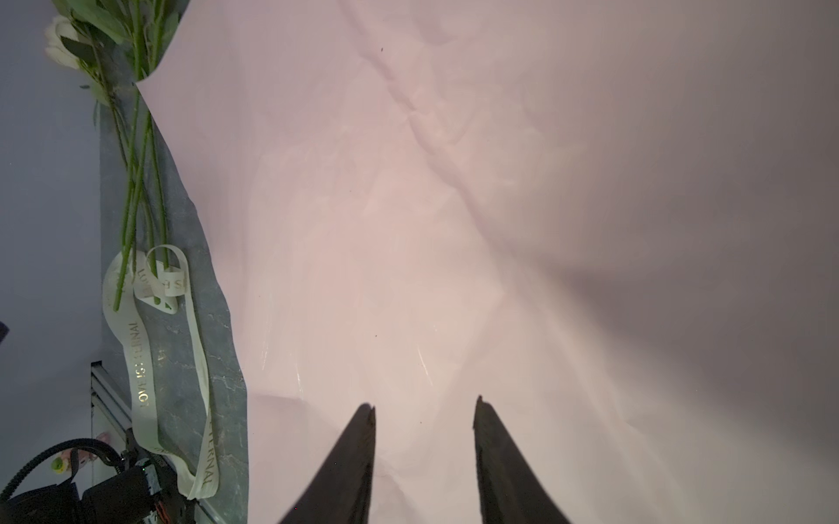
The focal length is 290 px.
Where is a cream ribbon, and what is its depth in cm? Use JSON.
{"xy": [164, 286], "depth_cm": 34.5}
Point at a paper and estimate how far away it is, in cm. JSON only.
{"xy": [514, 201], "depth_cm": 14.7}
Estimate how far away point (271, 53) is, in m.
0.241
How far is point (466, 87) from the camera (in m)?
0.156
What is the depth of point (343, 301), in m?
0.209
